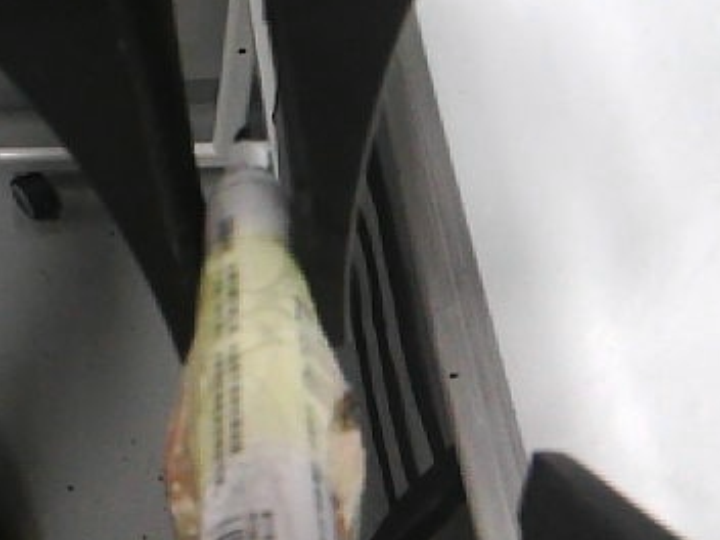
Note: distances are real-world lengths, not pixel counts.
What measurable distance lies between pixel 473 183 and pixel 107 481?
2.879ft

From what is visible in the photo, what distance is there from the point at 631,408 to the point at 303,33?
18.6 cm

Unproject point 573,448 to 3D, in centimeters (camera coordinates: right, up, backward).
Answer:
(5.8, -4.9, -28.6)

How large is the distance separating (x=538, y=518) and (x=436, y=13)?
0.28m

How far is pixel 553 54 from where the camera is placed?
0.33 metres

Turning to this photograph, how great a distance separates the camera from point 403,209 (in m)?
0.35

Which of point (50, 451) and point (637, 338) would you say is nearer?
point (637, 338)

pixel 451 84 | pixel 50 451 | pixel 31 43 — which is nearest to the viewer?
pixel 31 43

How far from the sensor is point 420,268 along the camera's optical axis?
336mm

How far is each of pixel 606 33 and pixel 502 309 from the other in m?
0.09

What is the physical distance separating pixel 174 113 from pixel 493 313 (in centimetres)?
18.9

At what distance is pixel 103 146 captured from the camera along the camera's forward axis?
13.0 centimetres

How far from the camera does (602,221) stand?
0.30 metres

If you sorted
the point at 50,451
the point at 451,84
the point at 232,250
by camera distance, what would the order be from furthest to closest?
the point at 50,451 → the point at 451,84 → the point at 232,250

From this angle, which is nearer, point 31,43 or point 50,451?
point 31,43

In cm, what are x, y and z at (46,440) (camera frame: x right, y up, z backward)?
(-35.9, -19.6, -111.9)

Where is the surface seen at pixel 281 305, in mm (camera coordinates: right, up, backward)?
(-11, -5, -134)

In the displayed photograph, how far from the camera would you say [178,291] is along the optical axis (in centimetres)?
14.6

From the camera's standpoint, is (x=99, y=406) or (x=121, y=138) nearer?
(x=121, y=138)

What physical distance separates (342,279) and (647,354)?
15.6 cm

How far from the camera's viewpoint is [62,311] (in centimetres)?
119.8

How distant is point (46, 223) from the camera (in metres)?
1.25

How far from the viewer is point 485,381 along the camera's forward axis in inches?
12.07
